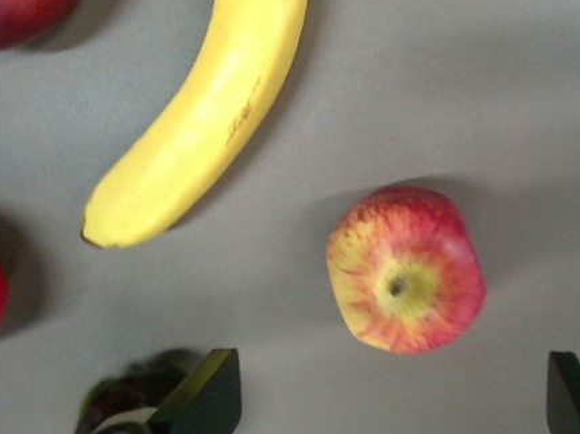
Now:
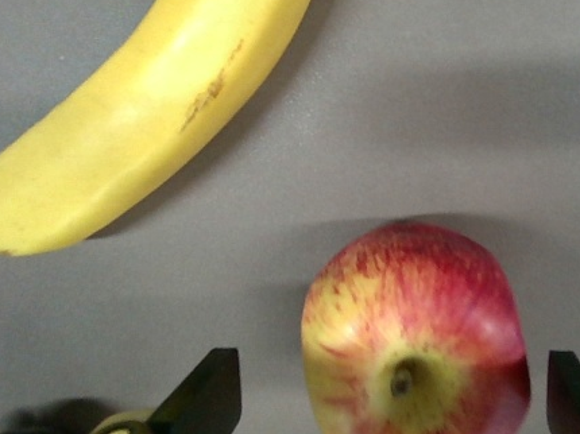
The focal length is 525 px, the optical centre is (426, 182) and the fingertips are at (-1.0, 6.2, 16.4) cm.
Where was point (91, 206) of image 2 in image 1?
[171, 204]
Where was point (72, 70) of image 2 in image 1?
[136, 112]
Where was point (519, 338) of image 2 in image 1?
[471, 250]
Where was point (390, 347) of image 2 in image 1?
[386, 264]
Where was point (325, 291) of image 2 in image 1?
[339, 237]
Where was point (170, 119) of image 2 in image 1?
[218, 137]
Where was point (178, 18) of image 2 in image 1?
[214, 68]
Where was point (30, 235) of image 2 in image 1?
[132, 230]
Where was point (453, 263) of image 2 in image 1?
[421, 206]
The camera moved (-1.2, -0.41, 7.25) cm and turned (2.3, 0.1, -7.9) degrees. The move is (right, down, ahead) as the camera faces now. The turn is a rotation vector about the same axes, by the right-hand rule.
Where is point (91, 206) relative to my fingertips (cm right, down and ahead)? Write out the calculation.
In image 1: (171, 204)
Lens distortion: small
With the camera's turn undone = (171, 204) rotated by (-2.3, -0.1, 7.9) degrees = (168, 190)
Shift in x = 168 - 91 = 77 px
Pixels from centre = 168 - 426 = -258 px
Depth = (focal length * move right - pixels from centre * move ahead) / shift = (525 * (-1.2) - (-258) * 7.25) / 77 = (-630 - (-1870.5)) / 77 = 1240.5 / 77 = 16.1 cm
Right of the camera = (x - centre x) * depth / focal length = (91 - 426) * 16.1 / 525 = -10.3 cm
Down from the camera = (y - centre y) * depth / focal length = (206 - 182) * 16.1 / 525 = 0.7 cm
Offset = (right, down, depth) - fingertips = (-10.3, 0.7, 16.1) - (-1.0, 6.2, 16.4) = (-9.3, -5.5, -0.3) cm
Between the fingers? no
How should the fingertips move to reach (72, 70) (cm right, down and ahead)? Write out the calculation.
In image 1: (136, 112)
Lens distortion: small
With the camera's turn undone = (136, 112) rotated by (-2.3, -0.1, 7.9) degrees = (147, 94)
Shift in x = 147 - 72 = 75 px
Pixels from centre = 147 - 426 = -279 px
Depth = (focal length * move right - pixels from centre * move ahead) / shift = (525 * (-1.2) - (-279) * 7.25) / 75 = (-630 - (-2022.75)) / 75 = 1392.75 / 75 = 18.6 cm
Right of the camera ≈ -12.8 cm
Down from the camera ≈ -4.0 cm
Offset = (right, down, depth) - fingertips = (-12.8, -4.0, 18.6) - (-1.0, 6.2, 16.4) = (-11.8, -10.2, 2.2) cm
Between the fingers? no
